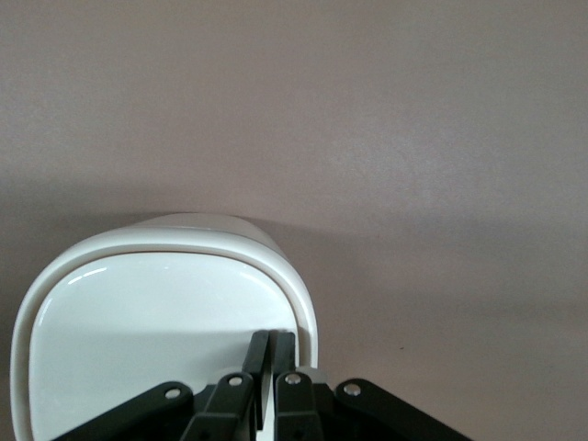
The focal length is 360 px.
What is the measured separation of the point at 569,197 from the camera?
12.58 inches

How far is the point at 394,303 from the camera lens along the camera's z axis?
31.0 cm

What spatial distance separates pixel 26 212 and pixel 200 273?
0.200 meters

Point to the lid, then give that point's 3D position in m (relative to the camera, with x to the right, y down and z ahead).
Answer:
(157, 348), at (-0.061, 0.055, 0.152)

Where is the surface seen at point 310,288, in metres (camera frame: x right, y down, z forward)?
(0.011, 0.056, 0.299)

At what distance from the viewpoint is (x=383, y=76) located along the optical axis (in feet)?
0.930

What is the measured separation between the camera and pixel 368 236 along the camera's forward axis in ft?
0.983

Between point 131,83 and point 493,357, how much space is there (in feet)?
1.284

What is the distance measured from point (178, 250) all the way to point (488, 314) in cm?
29.4

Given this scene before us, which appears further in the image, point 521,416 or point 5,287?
point 521,416

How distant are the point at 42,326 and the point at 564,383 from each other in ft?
1.424

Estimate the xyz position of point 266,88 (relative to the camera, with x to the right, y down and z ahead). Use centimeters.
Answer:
(-2.4, -10.3, 27.3)

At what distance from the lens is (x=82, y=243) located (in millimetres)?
152

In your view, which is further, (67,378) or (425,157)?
(425,157)

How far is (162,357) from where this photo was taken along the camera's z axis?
6.03 inches

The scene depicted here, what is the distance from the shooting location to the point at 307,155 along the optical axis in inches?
11.19

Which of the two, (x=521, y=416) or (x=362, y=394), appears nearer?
(x=362, y=394)

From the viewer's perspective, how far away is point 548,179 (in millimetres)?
314
